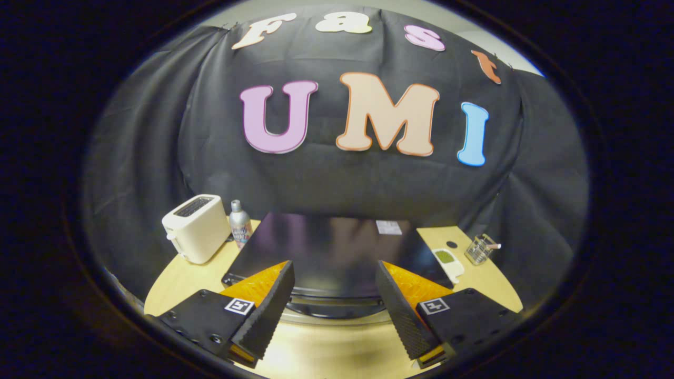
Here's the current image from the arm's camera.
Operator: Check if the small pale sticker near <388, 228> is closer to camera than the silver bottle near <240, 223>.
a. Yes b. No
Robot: a
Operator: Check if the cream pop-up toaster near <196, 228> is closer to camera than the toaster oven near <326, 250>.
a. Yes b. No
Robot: b
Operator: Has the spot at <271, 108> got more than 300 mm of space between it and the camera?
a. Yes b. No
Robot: a
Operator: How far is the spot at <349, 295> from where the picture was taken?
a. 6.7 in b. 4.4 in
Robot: a
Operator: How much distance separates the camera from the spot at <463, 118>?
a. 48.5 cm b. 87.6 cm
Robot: a
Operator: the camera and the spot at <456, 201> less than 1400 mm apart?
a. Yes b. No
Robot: a
